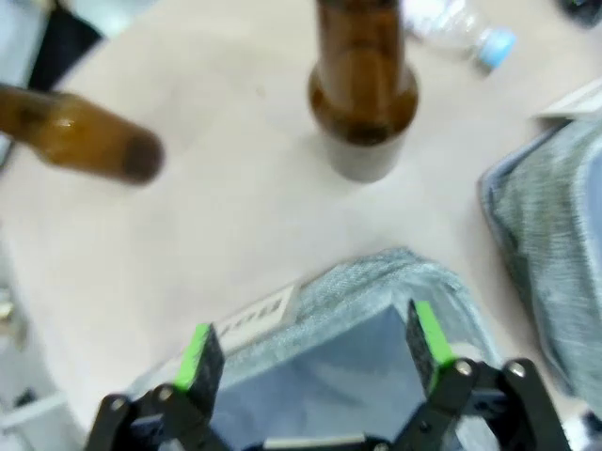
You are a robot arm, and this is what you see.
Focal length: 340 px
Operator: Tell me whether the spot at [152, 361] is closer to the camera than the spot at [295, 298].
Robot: No
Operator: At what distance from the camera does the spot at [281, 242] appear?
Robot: The depth is 267mm.
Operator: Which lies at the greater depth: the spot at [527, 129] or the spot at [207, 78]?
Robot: That would be the spot at [207, 78].
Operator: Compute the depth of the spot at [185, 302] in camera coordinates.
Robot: Its depth is about 280mm.
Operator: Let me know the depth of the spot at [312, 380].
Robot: Depth: 251mm.
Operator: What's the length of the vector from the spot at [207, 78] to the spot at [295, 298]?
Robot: Roughly 209mm in a straight line.
